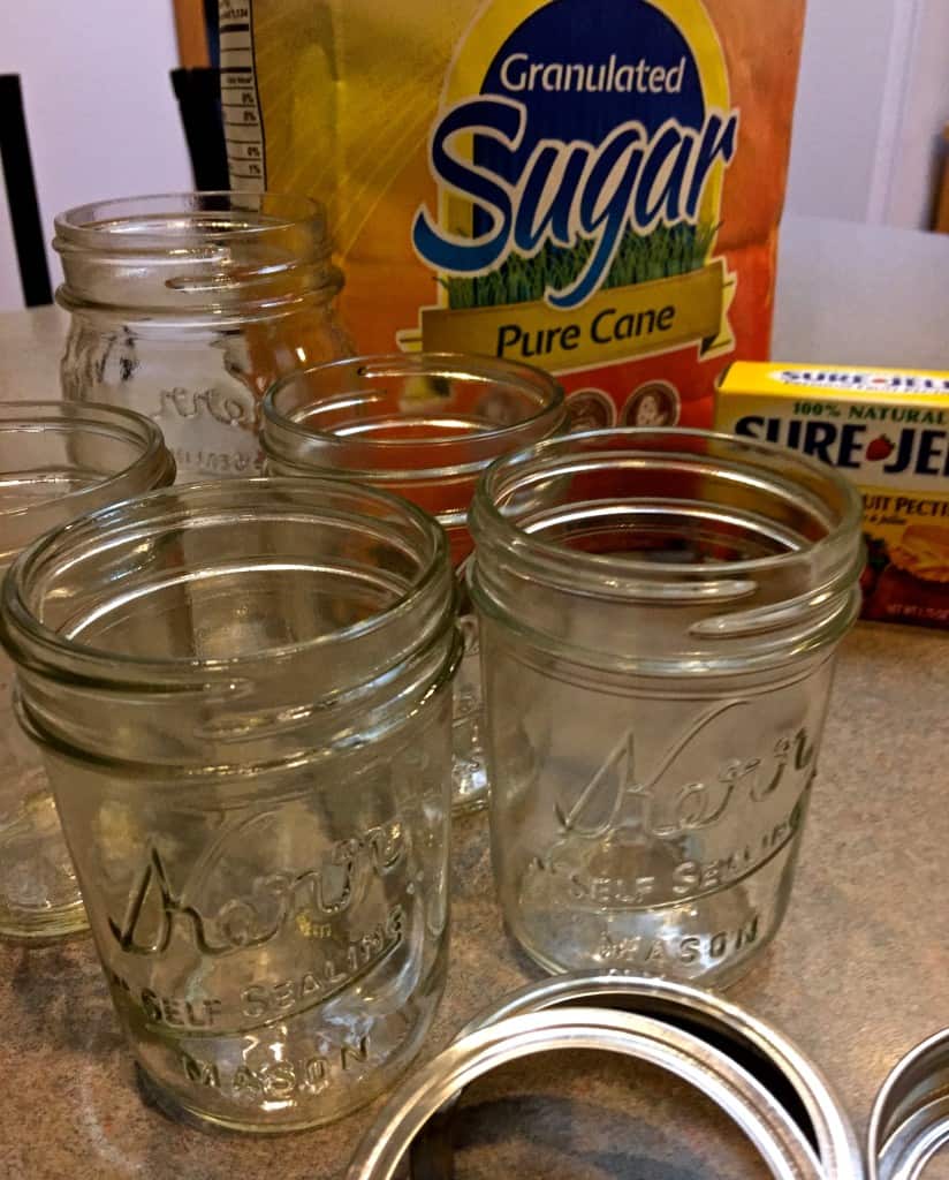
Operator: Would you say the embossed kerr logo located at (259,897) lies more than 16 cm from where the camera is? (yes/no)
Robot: Yes
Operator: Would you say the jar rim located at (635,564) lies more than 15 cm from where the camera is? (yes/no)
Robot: Yes
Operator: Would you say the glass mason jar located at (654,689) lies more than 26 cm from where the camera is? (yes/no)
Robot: Yes
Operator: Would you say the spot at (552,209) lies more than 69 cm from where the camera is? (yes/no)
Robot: No
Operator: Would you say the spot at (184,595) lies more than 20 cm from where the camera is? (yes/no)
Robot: Yes
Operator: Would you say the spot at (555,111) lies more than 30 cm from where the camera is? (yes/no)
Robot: Yes
